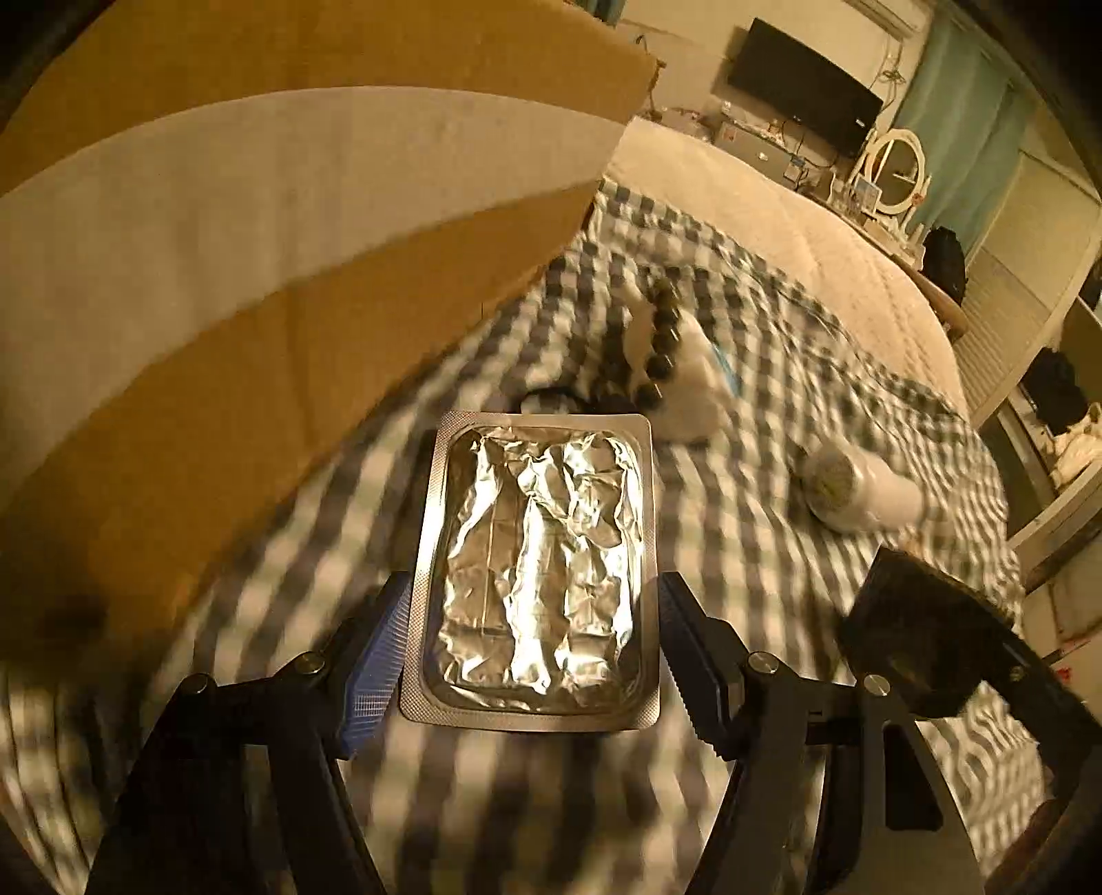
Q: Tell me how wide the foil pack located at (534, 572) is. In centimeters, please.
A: about 6.6 centimeters
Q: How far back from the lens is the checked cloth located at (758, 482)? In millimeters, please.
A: about 179 millimeters
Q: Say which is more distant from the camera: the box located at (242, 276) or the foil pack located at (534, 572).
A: the foil pack
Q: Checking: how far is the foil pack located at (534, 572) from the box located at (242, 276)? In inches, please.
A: about 3.7 inches
